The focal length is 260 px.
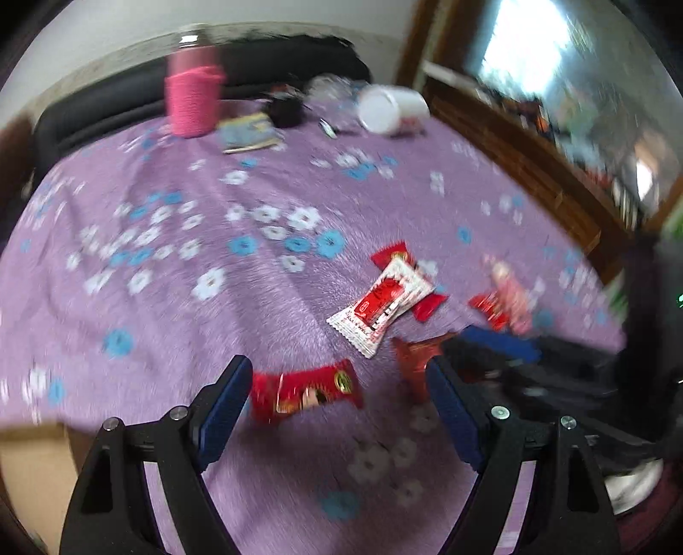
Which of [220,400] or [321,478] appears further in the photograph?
[321,478]

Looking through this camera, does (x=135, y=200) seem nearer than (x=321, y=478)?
No

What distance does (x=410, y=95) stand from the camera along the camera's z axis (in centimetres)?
34.7

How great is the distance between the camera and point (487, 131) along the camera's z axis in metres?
0.819

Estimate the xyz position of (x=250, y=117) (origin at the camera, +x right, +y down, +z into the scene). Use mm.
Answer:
(-143, -273, 340)

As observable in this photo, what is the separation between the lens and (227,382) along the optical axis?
92mm

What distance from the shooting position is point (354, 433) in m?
0.142

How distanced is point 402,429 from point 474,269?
0.175m

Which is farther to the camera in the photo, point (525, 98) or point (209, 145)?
point (525, 98)

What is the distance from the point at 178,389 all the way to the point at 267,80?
1.343m

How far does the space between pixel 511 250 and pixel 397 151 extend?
223 mm

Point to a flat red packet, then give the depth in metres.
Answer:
(305, 391), 0.138 metres

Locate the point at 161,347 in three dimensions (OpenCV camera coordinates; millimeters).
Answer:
(-120, 40, 144)

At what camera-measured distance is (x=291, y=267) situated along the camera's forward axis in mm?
197

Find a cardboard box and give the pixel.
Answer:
[26,470]

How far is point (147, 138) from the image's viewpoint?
11.35 inches

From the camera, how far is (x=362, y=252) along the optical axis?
0.721 ft

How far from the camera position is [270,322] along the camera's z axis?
0.560 feet

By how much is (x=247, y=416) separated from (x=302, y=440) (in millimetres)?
35
